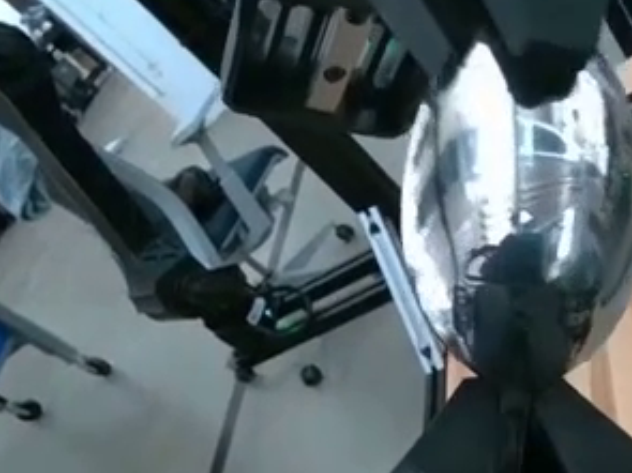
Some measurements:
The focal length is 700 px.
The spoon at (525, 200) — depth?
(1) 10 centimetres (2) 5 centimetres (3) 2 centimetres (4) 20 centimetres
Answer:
(1) 10 centimetres
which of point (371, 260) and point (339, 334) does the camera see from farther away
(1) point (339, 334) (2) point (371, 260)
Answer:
(1) point (339, 334)
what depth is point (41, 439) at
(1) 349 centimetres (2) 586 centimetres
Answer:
(1) 349 centimetres
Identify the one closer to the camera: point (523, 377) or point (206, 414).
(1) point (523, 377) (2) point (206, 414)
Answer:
(1) point (523, 377)
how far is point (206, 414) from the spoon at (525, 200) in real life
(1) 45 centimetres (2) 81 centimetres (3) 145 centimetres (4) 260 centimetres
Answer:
(4) 260 centimetres
